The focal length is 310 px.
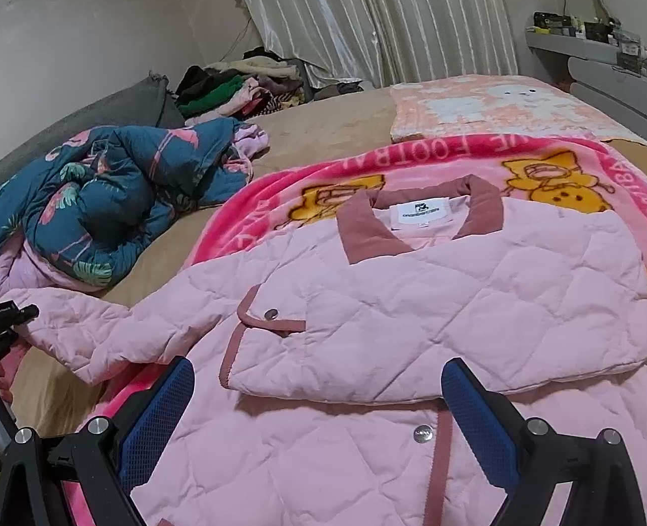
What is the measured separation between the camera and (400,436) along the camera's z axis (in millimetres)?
201

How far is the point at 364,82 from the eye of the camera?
7.184ft

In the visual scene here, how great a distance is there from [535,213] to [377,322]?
27.0cm

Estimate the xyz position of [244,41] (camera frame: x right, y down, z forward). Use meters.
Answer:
(-0.691, -1.980, 2.159)

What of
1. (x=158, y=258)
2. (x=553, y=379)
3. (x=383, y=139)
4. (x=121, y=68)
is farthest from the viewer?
(x=121, y=68)

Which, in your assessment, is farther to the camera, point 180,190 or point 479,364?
point 180,190

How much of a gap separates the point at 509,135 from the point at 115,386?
2.684 ft

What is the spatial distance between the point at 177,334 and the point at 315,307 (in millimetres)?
182

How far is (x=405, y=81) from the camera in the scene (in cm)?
217.2

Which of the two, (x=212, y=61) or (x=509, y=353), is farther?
(x=212, y=61)

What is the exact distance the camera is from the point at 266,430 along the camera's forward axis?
235 millimetres

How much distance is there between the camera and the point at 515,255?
0.867 feet

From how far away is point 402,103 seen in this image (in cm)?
104.9

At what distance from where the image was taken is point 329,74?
7.649 ft

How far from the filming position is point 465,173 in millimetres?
504

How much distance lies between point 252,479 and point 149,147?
790 mm

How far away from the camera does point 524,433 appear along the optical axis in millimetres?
59

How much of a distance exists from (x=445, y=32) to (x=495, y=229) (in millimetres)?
2528

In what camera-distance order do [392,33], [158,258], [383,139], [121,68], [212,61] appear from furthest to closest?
1. [212,61]
2. [392,33]
3. [121,68]
4. [383,139]
5. [158,258]

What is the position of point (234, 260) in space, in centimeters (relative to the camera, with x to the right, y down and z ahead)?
(-13.2, -0.4, 44.3)

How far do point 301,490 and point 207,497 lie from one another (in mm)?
84

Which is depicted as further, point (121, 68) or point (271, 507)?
point (121, 68)

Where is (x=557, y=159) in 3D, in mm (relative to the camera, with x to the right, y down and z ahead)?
(450, -204, 444)
